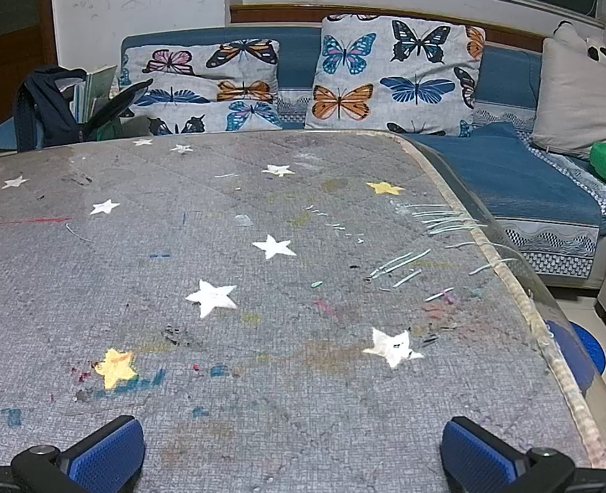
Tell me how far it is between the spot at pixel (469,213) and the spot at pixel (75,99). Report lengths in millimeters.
I get 1172 millimeters.
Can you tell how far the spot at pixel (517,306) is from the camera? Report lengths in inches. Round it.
It's roughly 9 inches from the lens.
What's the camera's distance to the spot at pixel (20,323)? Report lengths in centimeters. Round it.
It's about 20 centimeters away.
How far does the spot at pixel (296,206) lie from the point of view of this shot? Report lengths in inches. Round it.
Close to 12 inches.
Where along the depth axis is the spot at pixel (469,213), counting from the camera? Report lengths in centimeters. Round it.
It's about 32 centimeters away.
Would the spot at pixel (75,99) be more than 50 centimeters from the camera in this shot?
Yep
